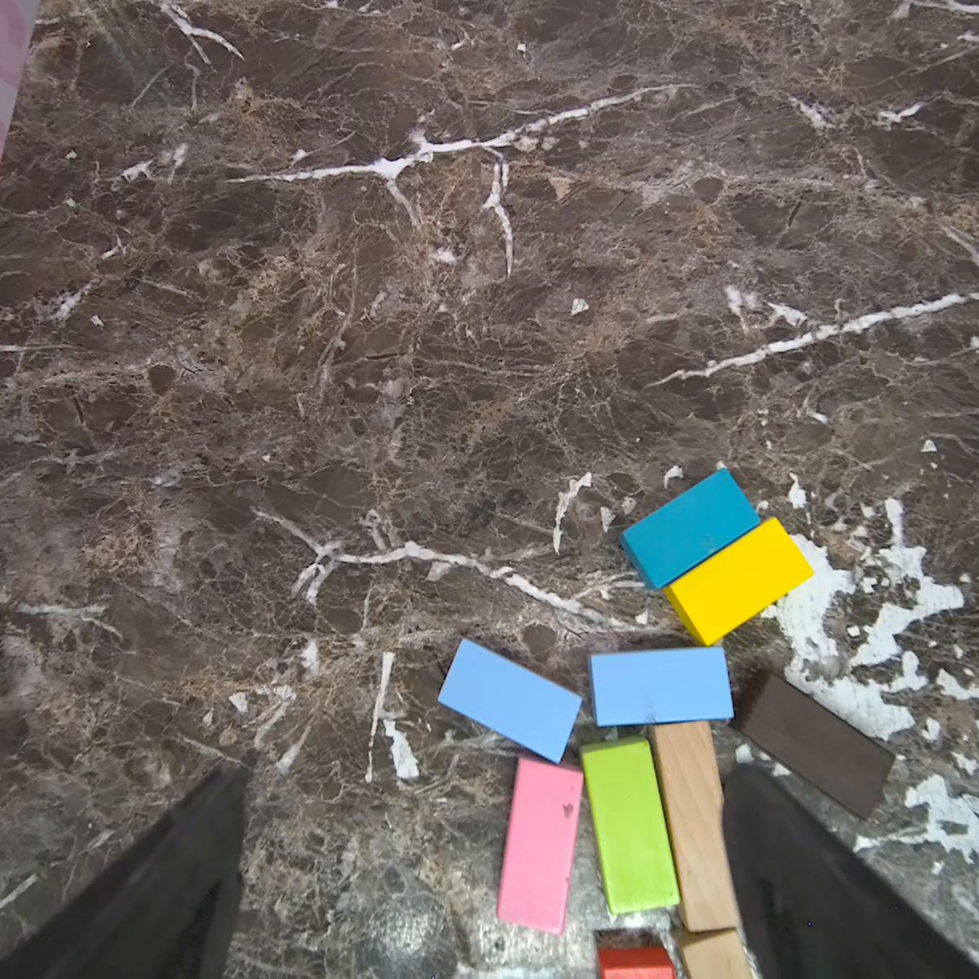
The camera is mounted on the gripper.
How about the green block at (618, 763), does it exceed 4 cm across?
No.
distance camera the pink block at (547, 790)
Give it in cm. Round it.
24 cm.
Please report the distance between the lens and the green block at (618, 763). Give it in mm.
241 mm.
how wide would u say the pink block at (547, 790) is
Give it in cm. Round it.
3 cm.
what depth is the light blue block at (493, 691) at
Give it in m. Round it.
0.25 m.
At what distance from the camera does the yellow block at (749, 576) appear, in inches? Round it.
10 in.
